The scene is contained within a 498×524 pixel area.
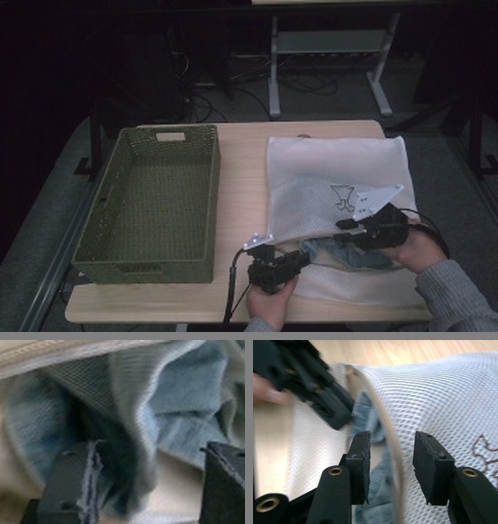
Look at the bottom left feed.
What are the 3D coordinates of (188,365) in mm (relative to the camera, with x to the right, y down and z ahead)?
(21, -21, 132)

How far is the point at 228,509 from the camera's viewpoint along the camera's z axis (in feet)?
0.273

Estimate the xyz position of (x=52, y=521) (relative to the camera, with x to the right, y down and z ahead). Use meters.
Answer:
(-0.012, 0.015, 0.070)

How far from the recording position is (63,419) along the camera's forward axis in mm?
122

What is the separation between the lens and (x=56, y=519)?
0.070 meters

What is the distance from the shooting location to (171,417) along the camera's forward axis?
0.129 meters

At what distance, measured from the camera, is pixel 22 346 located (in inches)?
4.03

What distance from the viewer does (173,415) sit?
5.08 inches

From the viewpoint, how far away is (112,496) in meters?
0.119

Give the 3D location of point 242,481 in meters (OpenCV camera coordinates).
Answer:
(0.023, 0.010, 0.081)

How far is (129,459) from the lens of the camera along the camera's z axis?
11.7cm

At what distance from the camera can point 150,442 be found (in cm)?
11.4
